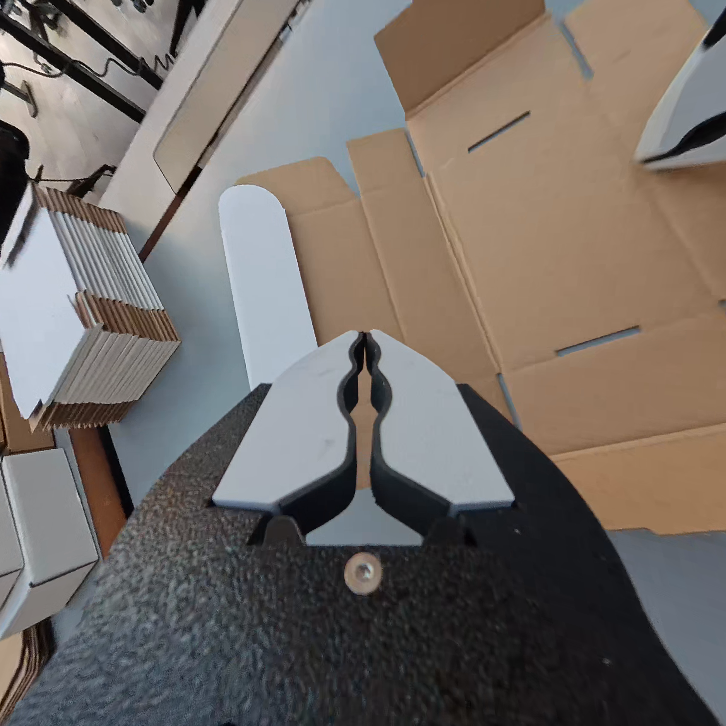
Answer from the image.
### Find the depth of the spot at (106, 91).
Approx. 137.4 centimeters

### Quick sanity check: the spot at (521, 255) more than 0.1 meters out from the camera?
Yes

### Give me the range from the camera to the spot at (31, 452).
Approx. 39.3 centimeters

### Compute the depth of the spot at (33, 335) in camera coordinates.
Approx. 32.7 centimeters

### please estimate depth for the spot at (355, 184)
Approx. 25.8 centimeters

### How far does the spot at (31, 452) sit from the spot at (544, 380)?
Approx. 56.8 centimeters

